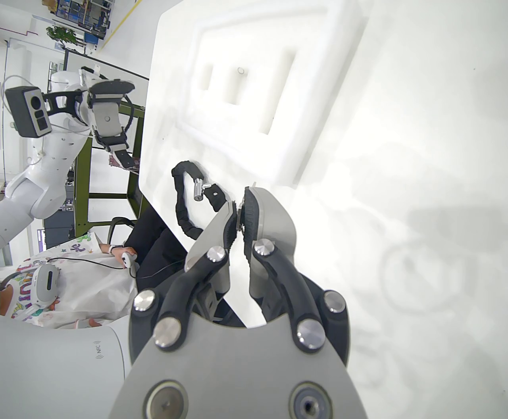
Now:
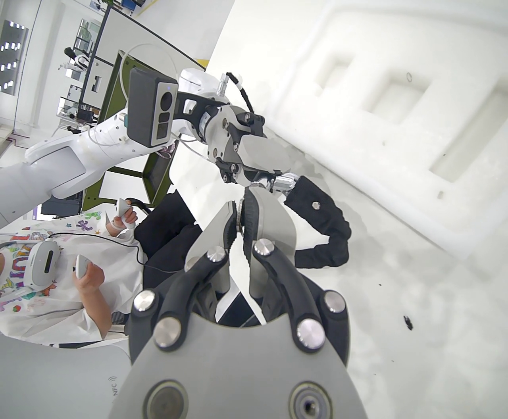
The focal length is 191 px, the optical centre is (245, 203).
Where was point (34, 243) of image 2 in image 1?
[35, 269]
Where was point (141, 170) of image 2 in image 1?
[125, 191]
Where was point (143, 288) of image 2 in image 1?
[139, 290]
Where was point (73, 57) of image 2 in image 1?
hidden
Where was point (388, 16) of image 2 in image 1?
[228, 27]
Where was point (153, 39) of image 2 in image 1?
[115, 71]
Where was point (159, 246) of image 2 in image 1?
[147, 250]
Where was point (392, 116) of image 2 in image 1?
[241, 100]
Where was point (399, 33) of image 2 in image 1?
[235, 38]
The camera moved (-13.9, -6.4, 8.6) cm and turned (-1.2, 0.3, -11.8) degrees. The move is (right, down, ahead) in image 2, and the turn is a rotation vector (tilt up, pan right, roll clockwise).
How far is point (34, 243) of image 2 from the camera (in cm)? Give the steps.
Match in image 1: (35, 269)
Lens distortion: too large to triangulate
Depth by eye ≈ 58.9 cm
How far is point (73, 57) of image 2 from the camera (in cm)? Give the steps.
Match in image 1: hidden, so can't triangulate
Depth by eye ≈ 386.4 cm
